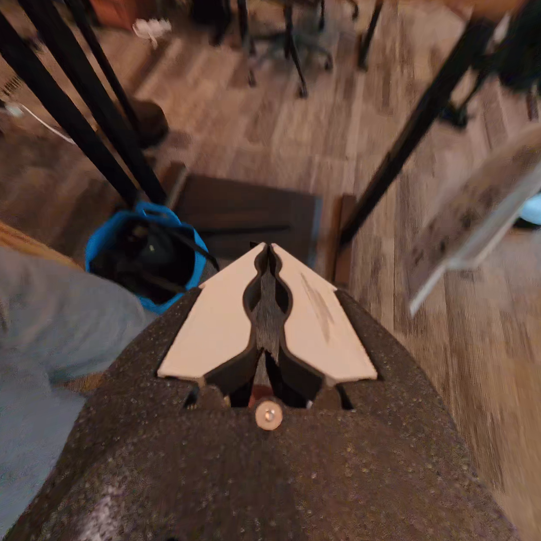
In the comparison between the dark board at <248, 210> and the blue bucket at <140, 254>, the closer to the camera is the blue bucket.
The distance from the blue bucket at <140, 254> to the dark board at <248, 210> is 0.7 meters.
The range offset of pixel <49, 147> beyond pixel <57, 226> is 0.2 meters.
The pale panel at <474, 210> appears at a camera distance of 0.5 meters.
The camera's distance to pixel <389, 29> is greater than its distance to pixel <518, 26> by 1.4 meters.
From the viewpoint of this photo, pixel <46, 82> is 0.7 meters away.
